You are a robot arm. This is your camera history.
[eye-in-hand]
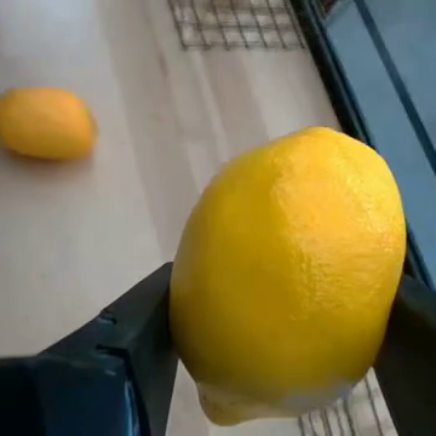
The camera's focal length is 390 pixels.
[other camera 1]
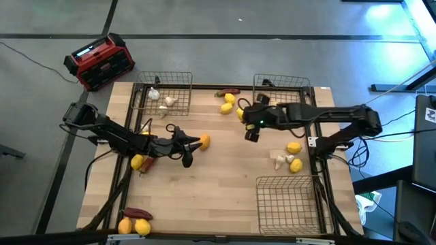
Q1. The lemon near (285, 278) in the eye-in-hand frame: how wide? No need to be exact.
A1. roughly 2 inches

